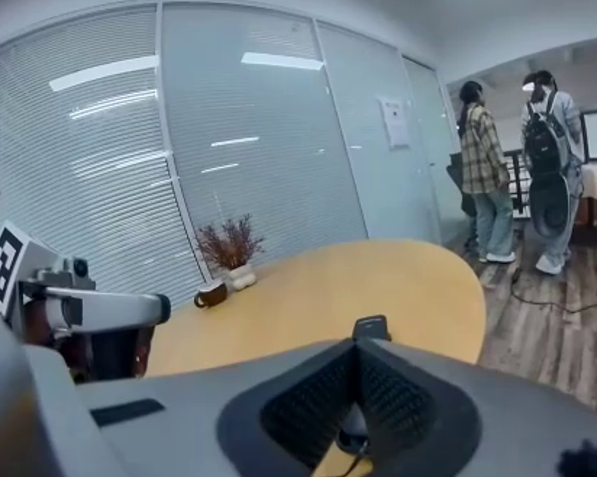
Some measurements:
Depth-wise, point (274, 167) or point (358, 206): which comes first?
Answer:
Point (274, 167).
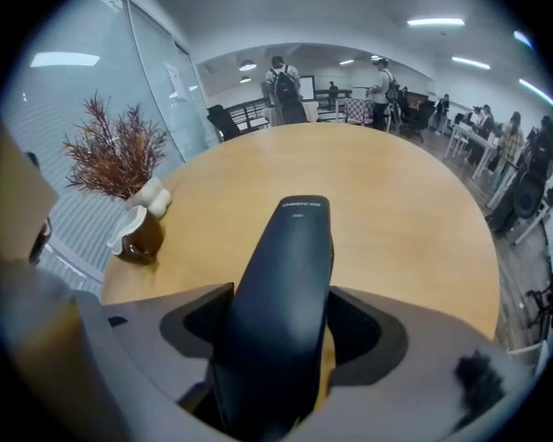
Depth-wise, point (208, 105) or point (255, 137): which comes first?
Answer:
Point (255, 137).
